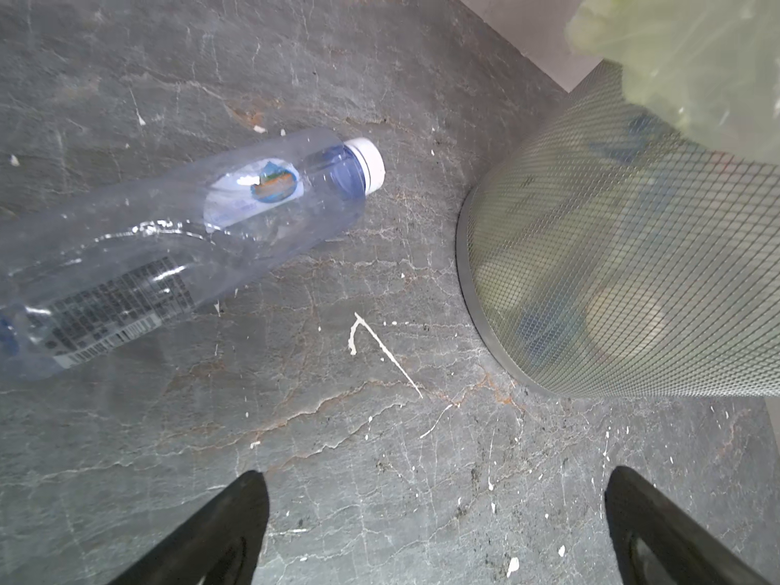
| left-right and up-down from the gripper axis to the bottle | 12.5cm to the left / 3.8cm up |
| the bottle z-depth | 11.8cm |
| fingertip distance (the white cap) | 18.4cm |
